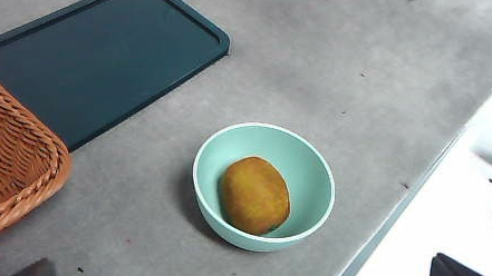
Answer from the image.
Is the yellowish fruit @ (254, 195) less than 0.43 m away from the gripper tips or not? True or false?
true
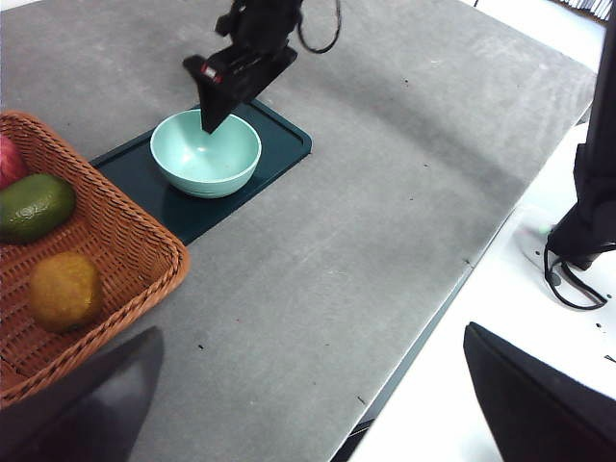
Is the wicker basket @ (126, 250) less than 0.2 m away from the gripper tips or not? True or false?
false
